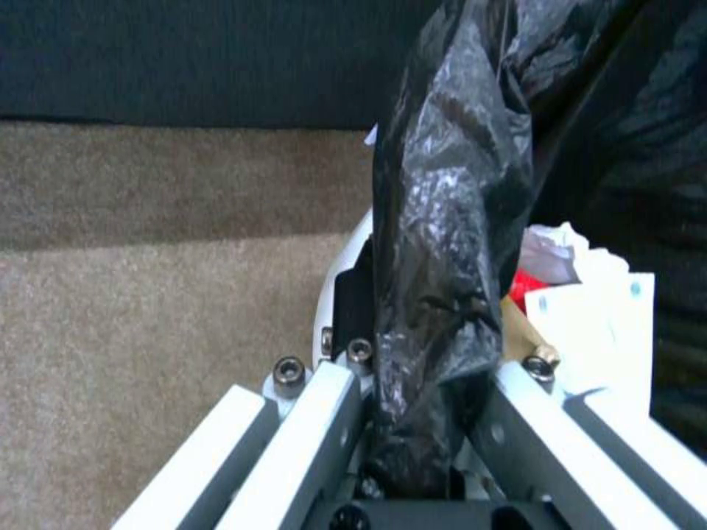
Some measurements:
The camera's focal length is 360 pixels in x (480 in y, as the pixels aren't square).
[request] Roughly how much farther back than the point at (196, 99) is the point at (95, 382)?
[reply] 11.4cm
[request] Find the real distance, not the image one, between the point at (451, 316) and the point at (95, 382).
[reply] 41.1cm
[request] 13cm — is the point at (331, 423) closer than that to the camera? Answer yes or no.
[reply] yes
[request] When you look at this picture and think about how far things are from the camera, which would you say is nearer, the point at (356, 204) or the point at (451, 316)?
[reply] the point at (451, 316)
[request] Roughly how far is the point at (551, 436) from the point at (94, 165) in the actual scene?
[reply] 50.8cm
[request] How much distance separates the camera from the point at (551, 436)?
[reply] 7.0cm
